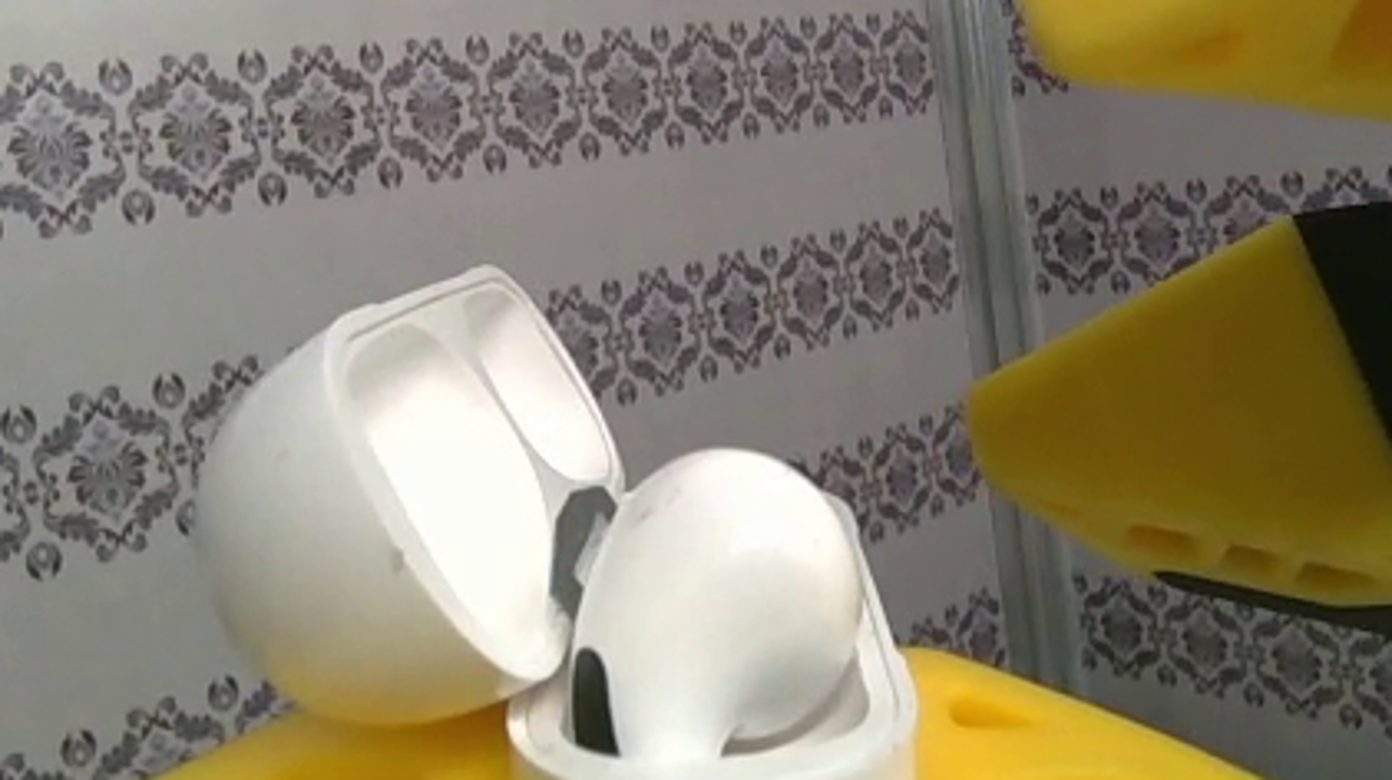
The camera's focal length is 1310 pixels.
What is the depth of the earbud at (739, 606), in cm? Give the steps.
Actual span ≈ 1.5 cm
Edge pixels: (580, 606), (861, 606)
Span in the image = 861 - 580 = 281 px
Distance from the camera = focal length · actual span / span in the image = 1310 · 1.5 / 281 = 7.0 cm
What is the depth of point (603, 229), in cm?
70.7
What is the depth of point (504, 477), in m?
0.082
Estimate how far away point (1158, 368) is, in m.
0.185
